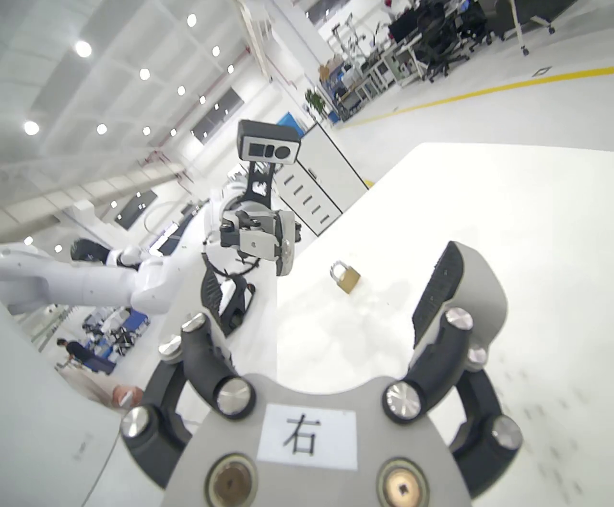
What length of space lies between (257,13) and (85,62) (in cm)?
311.3

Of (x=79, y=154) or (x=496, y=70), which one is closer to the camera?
(x=496, y=70)

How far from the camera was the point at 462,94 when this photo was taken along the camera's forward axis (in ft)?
8.521

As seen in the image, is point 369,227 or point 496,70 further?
point 496,70

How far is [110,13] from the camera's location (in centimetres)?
268.1

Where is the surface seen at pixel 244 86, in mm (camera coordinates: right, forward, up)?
(-1815, 5747, 4013)

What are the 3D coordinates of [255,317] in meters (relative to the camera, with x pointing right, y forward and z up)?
(-0.487, 1.874, -0.625)

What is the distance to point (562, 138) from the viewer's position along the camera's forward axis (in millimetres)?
1188

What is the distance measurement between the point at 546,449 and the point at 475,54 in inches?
191.39

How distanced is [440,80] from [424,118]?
4.383 ft

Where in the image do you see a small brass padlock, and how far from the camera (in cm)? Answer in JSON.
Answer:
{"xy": [346, 277], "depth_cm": 43.3}

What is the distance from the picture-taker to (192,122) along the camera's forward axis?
18.920ft

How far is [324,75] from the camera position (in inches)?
195.62

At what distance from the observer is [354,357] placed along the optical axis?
0.330m

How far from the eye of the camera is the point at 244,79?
225.21 inches

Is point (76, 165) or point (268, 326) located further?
point (76, 165)

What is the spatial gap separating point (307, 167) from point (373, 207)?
1867mm

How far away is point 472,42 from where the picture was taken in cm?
367.7
